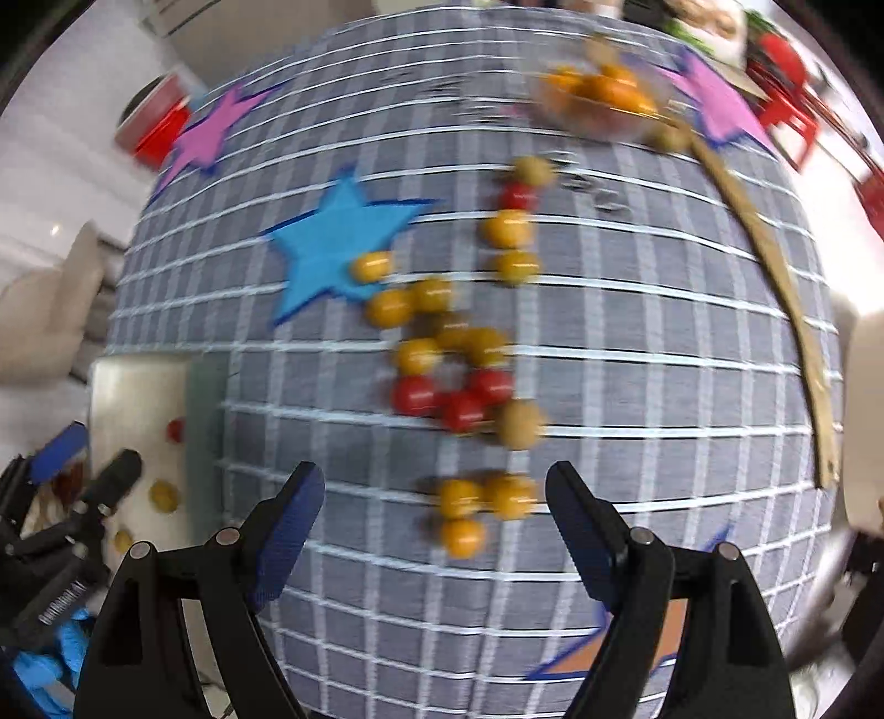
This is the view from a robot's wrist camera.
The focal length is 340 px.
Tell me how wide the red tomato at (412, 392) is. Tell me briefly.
The red tomato at (412, 392) has a width of 2.3 centimeters.
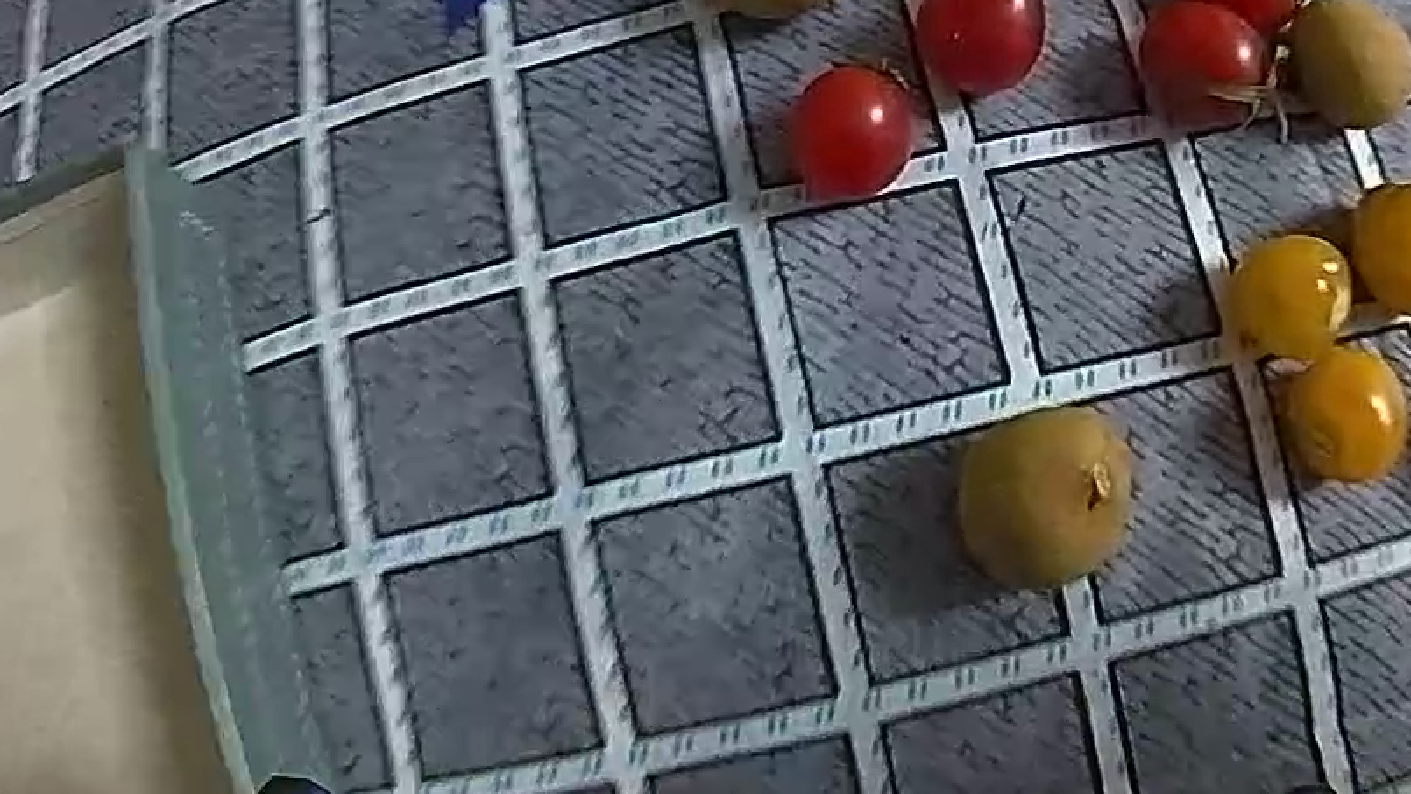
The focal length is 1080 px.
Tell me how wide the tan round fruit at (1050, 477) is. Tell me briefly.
The tan round fruit at (1050, 477) has a width of 2.6 centimeters.
